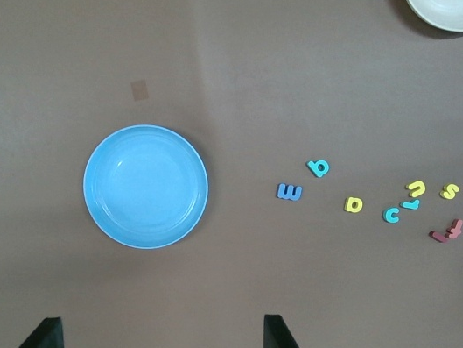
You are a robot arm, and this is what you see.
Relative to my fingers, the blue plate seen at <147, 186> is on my left.
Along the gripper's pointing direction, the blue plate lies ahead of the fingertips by 0.397 m.
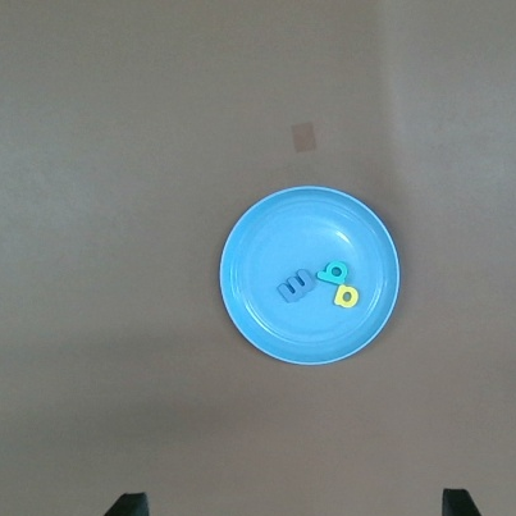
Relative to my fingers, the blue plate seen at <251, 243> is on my left.
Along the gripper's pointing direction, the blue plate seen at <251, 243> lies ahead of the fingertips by 0.403 m.
